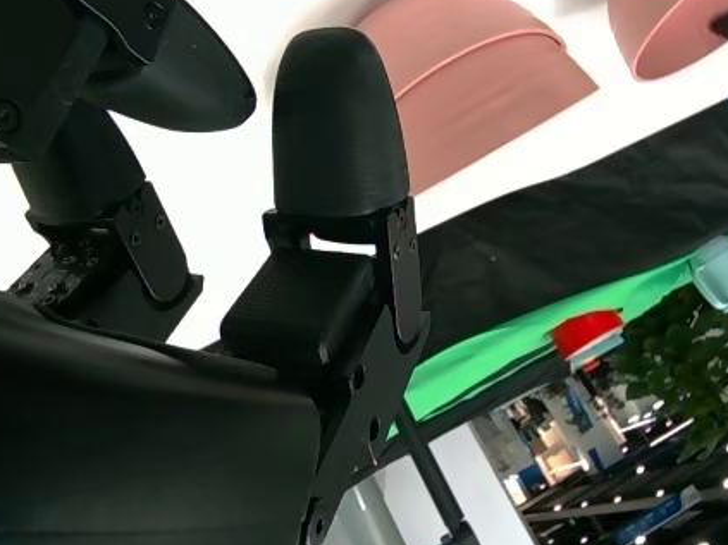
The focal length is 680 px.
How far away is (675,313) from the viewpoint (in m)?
3.86

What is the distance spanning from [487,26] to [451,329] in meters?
0.60

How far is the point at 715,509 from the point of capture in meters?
4.61

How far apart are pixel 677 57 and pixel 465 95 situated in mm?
181

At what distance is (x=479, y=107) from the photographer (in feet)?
0.95

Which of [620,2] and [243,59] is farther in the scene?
[620,2]

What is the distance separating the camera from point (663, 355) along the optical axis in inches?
154.16

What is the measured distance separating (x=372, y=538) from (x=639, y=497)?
2.99 metres

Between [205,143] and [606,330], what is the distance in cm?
71.4

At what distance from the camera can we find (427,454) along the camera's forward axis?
3.373 feet

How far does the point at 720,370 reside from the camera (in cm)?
386.3

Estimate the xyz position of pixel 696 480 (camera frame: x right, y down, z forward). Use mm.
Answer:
(2312, 1447, 4895)

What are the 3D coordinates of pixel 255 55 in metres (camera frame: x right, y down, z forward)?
(-0.048, -0.097, 0.296)

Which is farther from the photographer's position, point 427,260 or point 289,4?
point 427,260

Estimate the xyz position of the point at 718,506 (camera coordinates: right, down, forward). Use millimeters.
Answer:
(2308, 1522, 4589)

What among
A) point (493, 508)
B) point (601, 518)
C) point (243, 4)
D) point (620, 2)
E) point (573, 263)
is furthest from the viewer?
point (601, 518)

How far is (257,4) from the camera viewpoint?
26.7 cm

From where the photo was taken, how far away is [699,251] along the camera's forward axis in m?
0.96

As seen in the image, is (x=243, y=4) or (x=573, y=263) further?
(x=573, y=263)

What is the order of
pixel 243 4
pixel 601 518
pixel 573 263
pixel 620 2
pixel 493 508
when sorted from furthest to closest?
1. pixel 601 518
2. pixel 493 508
3. pixel 573 263
4. pixel 620 2
5. pixel 243 4

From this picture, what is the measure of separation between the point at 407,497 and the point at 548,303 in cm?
235.4

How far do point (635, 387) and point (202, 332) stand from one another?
3.88m

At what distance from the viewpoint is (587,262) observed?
87.5 cm
